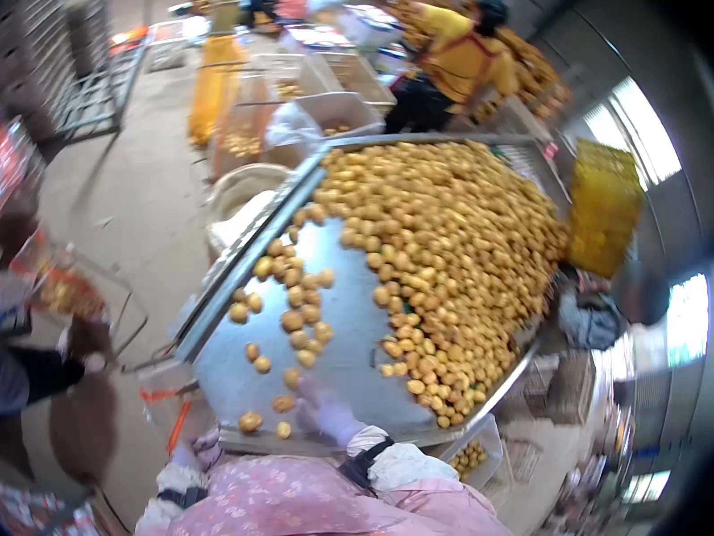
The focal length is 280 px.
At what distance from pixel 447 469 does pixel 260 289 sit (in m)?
0.570

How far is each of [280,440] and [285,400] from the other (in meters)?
0.100

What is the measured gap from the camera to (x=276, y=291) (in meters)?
0.663

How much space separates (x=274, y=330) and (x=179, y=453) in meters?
0.375

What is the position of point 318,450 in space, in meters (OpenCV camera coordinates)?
(-0.076, 0.418, 0.525)

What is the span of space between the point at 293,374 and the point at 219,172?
3.413 ft

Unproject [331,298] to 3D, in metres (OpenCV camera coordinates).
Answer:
(-0.067, 0.080, 0.712)

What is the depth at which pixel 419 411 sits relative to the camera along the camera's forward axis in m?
0.725

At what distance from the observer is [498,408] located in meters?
1.813

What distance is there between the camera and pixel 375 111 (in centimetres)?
133.3

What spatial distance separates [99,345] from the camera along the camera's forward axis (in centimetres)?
80.7

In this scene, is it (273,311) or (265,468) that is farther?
(273,311)

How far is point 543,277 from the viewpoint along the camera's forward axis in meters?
0.963

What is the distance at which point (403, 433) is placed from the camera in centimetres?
70.6

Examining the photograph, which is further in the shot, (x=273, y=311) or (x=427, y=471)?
(x=273, y=311)

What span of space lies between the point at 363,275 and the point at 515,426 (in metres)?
2.208

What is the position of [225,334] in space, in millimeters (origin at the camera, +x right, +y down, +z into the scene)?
(-304, 158, 574)

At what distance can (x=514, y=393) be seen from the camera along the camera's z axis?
1.751 m

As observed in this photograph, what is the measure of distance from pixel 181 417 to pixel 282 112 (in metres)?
1.258

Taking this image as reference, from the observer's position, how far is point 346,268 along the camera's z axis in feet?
2.526
